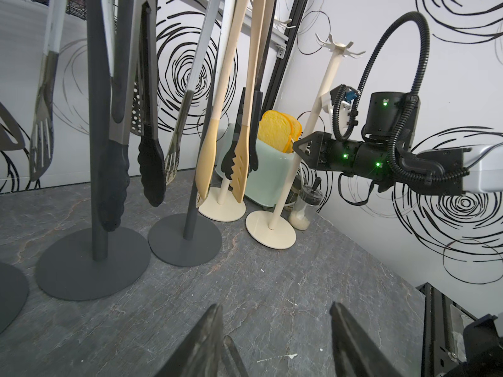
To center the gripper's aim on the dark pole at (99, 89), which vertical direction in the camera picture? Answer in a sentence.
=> In the wrist camera frame, the gripper points at the dark pole at (99, 89) by going up.
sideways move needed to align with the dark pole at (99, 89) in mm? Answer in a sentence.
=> I need to move sideways to line up with the dark pole at (99, 89), and the move is 183 mm left.
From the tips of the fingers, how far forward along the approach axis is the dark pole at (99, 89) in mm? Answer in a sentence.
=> The forward distance from the fingertips along the gripper's pointing direction to the dark pole at (99, 89) is 179 mm.
